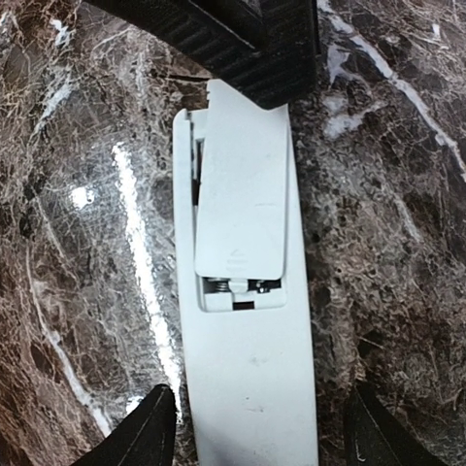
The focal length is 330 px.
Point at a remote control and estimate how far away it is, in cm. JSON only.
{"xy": [250, 380], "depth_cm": 8.3}
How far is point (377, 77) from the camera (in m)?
0.12
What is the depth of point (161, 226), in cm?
11.2
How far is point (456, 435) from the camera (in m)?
0.10
